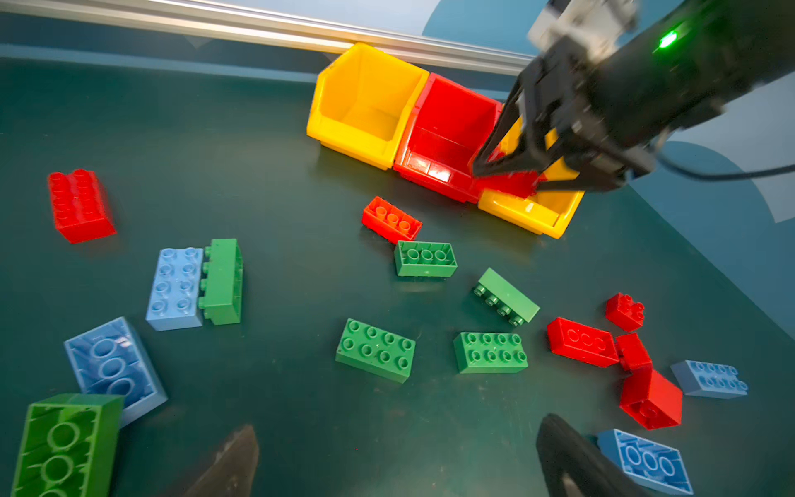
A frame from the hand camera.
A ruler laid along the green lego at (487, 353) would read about 2.6 inches.
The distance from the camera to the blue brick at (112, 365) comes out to 7.3 inches.
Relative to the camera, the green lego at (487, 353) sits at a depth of 10.2 inches.
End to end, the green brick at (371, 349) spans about 2.5 inches.
